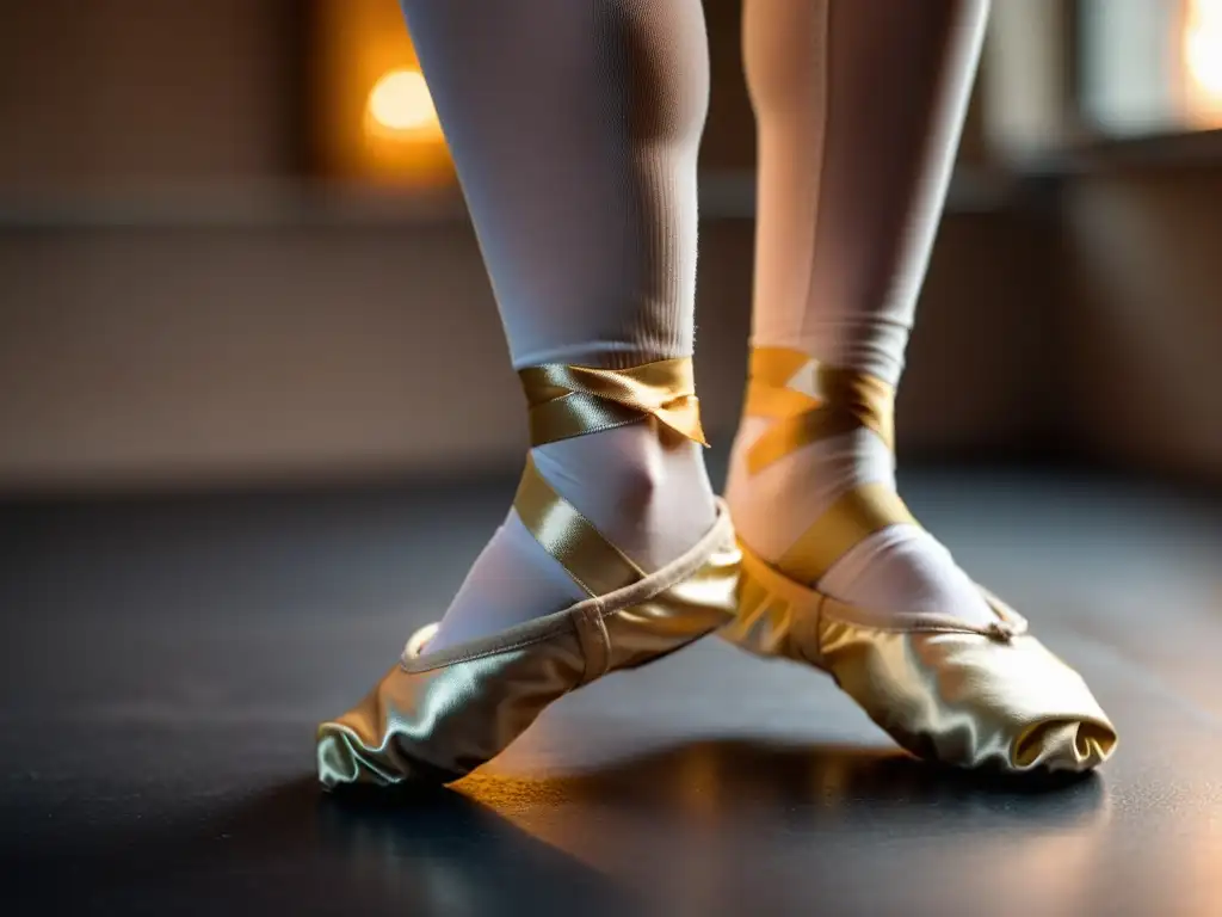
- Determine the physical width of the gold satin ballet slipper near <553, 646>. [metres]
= 0.090
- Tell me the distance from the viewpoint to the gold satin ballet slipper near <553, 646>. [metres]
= 1.040
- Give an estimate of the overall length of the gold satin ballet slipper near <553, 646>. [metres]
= 0.220
